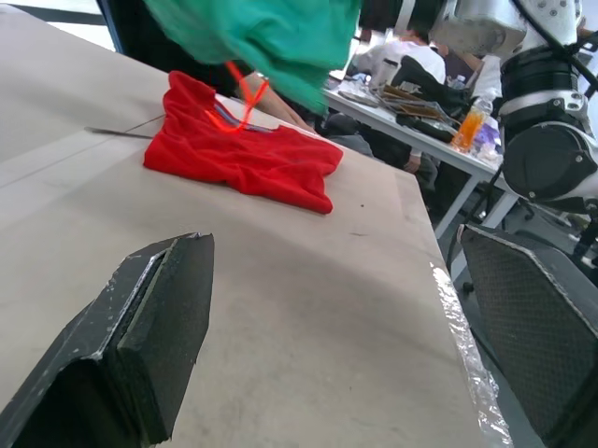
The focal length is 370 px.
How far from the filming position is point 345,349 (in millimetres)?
242

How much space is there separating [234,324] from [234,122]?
34.7 cm

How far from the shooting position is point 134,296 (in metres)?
0.07

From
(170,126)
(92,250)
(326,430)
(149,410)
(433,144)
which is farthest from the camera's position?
(433,144)

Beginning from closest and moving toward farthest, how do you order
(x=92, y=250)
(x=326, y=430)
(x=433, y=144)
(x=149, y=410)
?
(x=149, y=410) < (x=326, y=430) < (x=92, y=250) < (x=433, y=144)

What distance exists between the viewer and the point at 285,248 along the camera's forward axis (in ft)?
1.05

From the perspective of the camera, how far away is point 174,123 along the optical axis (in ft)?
1.40

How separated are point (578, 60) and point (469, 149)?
93.0 cm

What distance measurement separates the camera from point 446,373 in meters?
0.25

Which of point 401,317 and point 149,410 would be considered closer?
point 149,410

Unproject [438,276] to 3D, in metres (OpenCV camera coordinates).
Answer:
(0.139, 0.055, 0.370)

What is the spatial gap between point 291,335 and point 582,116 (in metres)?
0.28

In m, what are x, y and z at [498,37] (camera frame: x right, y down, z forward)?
(0.165, -0.153, 0.303)

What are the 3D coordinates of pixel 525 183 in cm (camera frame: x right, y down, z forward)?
(19.6, -3.3, 31.8)

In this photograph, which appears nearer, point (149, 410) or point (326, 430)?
point (149, 410)

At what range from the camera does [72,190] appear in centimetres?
28.9

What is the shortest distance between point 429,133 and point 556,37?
0.92m

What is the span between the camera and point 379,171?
61.7 centimetres

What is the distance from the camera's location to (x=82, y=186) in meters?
0.30

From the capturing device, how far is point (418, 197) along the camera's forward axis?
0.57 meters

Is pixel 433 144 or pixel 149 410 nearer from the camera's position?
pixel 149 410

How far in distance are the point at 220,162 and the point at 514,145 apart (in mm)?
285

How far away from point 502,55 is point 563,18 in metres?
0.05
